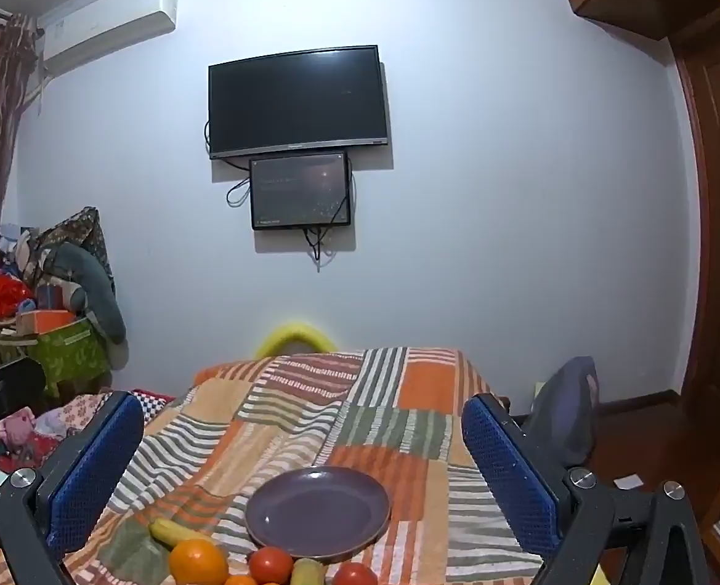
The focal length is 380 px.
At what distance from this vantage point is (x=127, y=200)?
1514 millimetres

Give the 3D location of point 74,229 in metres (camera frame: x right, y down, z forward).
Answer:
(-1.340, -0.308, 1.417)

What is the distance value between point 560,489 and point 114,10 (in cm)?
222.3

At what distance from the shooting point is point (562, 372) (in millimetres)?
1460

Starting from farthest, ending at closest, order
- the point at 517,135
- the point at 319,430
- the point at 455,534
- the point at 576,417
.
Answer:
the point at 517,135
the point at 576,417
the point at 319,430
the point at 455,534

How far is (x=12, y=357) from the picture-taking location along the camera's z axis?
1149 mm

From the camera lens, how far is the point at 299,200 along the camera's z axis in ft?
4.692

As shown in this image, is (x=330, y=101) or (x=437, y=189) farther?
(x=437, y=189)

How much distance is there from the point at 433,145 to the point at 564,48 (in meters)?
0.905

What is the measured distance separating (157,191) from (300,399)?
129.0 cm

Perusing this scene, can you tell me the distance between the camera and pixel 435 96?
142.5 centimetres

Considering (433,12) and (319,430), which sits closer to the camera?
(319,430)

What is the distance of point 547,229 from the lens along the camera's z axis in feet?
4.934

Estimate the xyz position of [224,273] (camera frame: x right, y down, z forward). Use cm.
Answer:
(-58.0, -8.4, 156.5)

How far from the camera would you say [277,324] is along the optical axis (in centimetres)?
159.8

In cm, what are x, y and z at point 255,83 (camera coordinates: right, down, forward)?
(-40.2, -86.4, 135.4)

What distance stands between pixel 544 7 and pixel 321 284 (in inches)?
69.91

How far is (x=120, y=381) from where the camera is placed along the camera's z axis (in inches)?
65.68

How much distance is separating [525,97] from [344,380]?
142.9 cm

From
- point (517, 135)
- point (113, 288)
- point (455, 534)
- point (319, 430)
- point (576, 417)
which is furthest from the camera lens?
point (113, 288)

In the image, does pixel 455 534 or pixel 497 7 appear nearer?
pixel 455 534

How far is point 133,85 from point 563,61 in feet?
6.803

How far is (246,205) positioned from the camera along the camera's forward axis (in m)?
1.517
